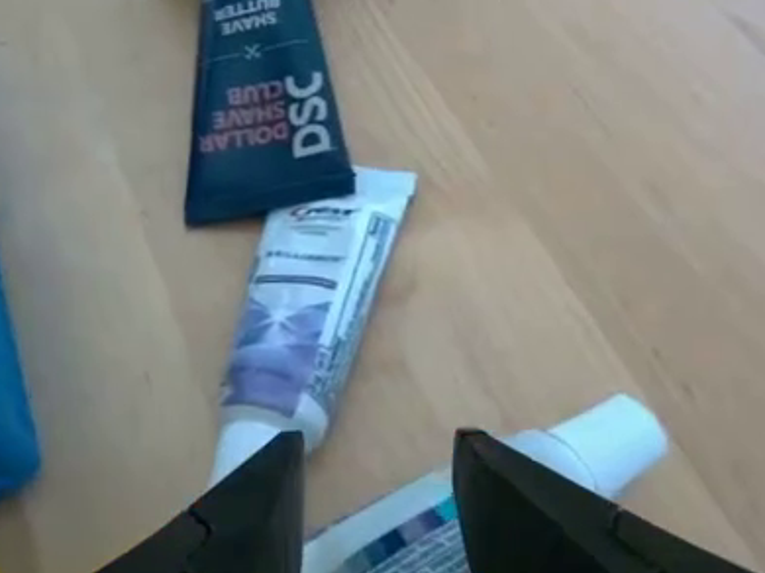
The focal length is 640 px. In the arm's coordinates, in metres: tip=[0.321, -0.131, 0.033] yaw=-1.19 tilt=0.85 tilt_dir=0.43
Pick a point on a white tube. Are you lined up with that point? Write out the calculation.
White tube: at (391, 568)
Going straight down, the gripper lands at: (371, 501)
Gap right in the picture ≈ 0.002 m
Gap up in the picture ≈ -0.016 m
Picture right, in the arm's axes = (cos(yaw), sin(yaw)) = (cos(-1.19), sin(-1.19)) = (0.372, -0.928)
Picture up, in the arm's axes = (-sin(yaw), cos(yaw)) = (0.928, 0.372)
Move = gap right × picture right + gap up × picture up = 0.002 × (0.372, -0.928) + (-0.016) × (0.928, 0.372) = (-0.014, -0.008) m
Goal = tip + move = (0.321, -0.131) + (-0.014, -0.008) = (0.307, -0.139) m
Length of the move = √((-0.014)² + (-0.008)²) = 0.016 m
Lined up (within 0.02 m)? 0.016 < 0.02, so yes
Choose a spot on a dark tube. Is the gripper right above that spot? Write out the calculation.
Dark tube: at (255, 89)
Going straight down, the gripper lands at: (371, 501)
Gap right in the picture ≈ -0.027 m
Gap up in the picture ≈ 0.105 m
Picture right, in the arm's axes = (cos(yaw), sin(yaw)) = (cos(-1.19), sin(-1.19)) = (0.372, -0.928)
Picture up, in the arm's axes = (-sin(yaw), cos(yaw)) = (0.928, 0.372)
Move = gap right × picture right + gap up × picture up = -0.027 × (0.372, -0.928) + 0.105 × (0.928, 0.372) = (0.087, 0.064) m
Goal = tip + move = (0.321, -0.131) + (0.087, 0.064) = (0.408, -0.067) m
Length of the move = √(0.087² + 0.064²) = 0.108 m
Lined up (within 0.02 m)? 0.108 ≥ 0.02, so no
